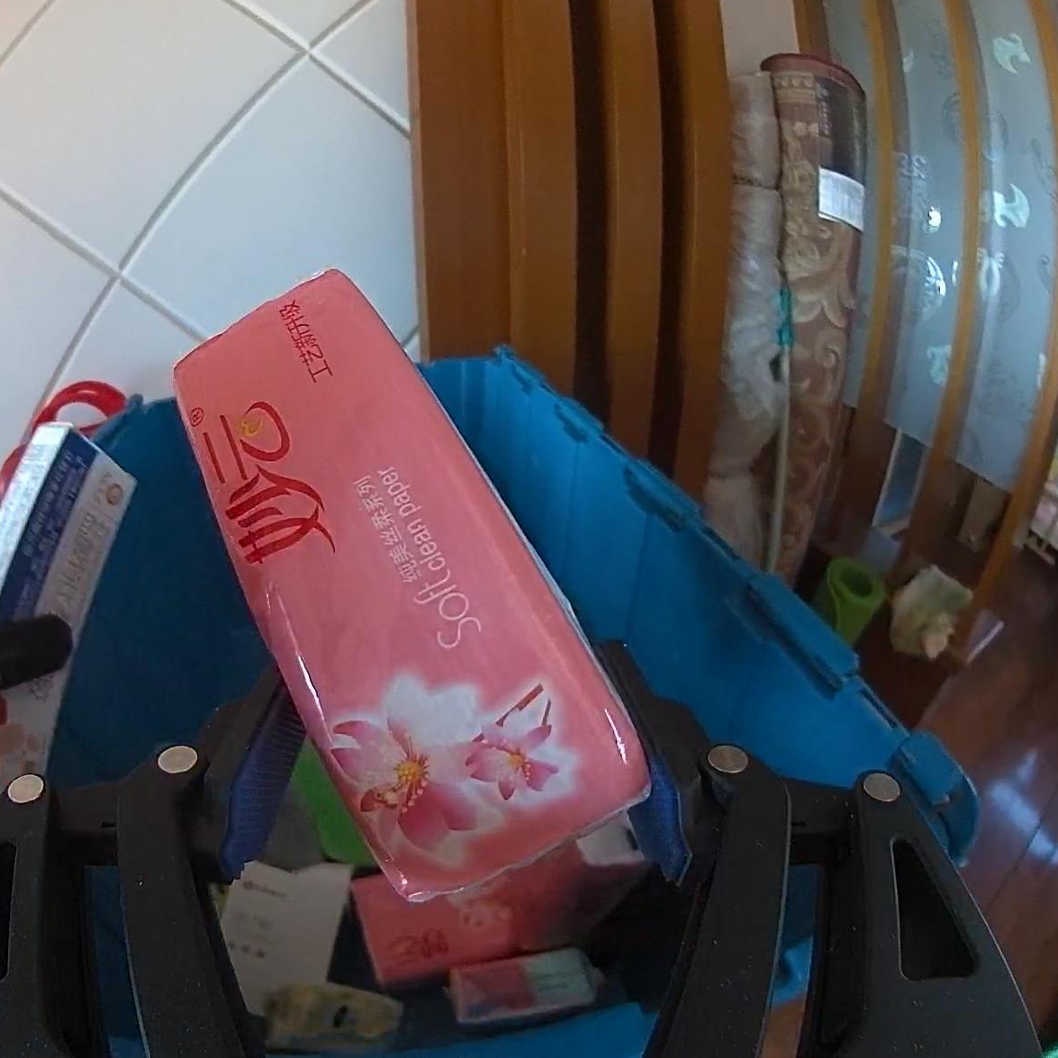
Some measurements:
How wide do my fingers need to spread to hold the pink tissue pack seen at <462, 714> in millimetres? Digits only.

48

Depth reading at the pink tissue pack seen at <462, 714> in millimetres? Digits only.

85

